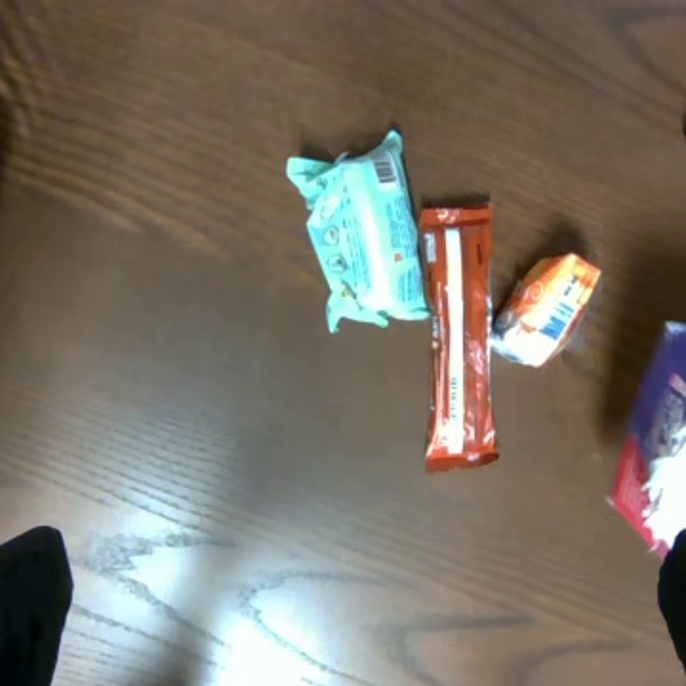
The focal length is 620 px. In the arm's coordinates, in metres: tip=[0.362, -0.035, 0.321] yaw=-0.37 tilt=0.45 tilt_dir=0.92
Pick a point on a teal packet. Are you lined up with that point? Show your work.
Teal packet: at (355, 189)
Spot straight below the gripper: (295, 379)
Error right in the image ≈ 0.035 m
Error up in the image ≈ 0.121 m
Image right, in the arm's axes = (cos(yaw), sin(yaw)) = (cos(-0.37), sin(-0.37)) = (0.932, -0.362)
Image up, in the arm's axes = (-sin(yaw), cos(yaw)) = (0.362, 0.932)
Move = error right × image right + error up × image up = 0.035 × (0.932, -0.362) + 0.121 × (0.362, 0.932) = (0.076, 0.100) m
Goal = tip + move = (0.362, -0.035) + (0.076, 0.100) = (0.438, 0.065) m
Distance to move = √(0.076² + 0.100²) = 0.126 m
Lined up (within 0.02 m)? 0.126 ≥ 0.02, so no
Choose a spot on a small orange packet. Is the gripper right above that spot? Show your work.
Small orange packet: at (458, 227)
Spot straight below the gripper: (295, 379)
Error right in the image ≈ 0.106 m
Error up in the image ≈ 0.102 m
Image right, in the arm's axes = (cos(yaw), sin(yaw)) = (cos(-0.37), sin(-0.37)) = (0.932, -0.362)
Image up, in the arm's axes = (-sin(yaw), cos(yaw)) = (0.362, 0.932)
Move = error right × image right + error up × image up = 0.106 × (0.932, -0.362) + 0.102 × (0.362, 0.932) = (0.136, 0.057) m
Goal = tip + move = (0.362, -0.035) + (0.136, 0.057) = (0.498, 0.022) m
Distance to move = √(0.136² + 0.057²) = 0.147 m
Lined up (within 0.02 m)? 0.147 ≥ 0.02, so no
